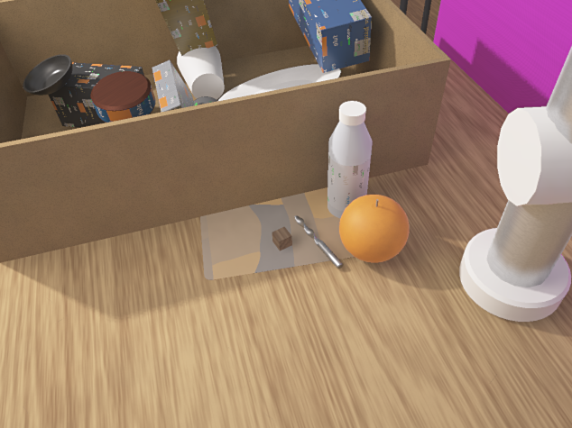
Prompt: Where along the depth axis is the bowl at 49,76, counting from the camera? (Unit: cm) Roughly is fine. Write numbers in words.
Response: seventy-eight centimetres

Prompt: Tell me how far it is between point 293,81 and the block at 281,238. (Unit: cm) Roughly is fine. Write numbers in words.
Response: thirty-one centimetres

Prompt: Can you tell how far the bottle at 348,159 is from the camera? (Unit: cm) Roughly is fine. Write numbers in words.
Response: fifty-nine centimetres

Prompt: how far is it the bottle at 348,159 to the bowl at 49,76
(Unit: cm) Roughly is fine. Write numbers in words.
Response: fifty-one centimetres

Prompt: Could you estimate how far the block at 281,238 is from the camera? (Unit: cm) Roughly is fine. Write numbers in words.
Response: sixty-two centimetres

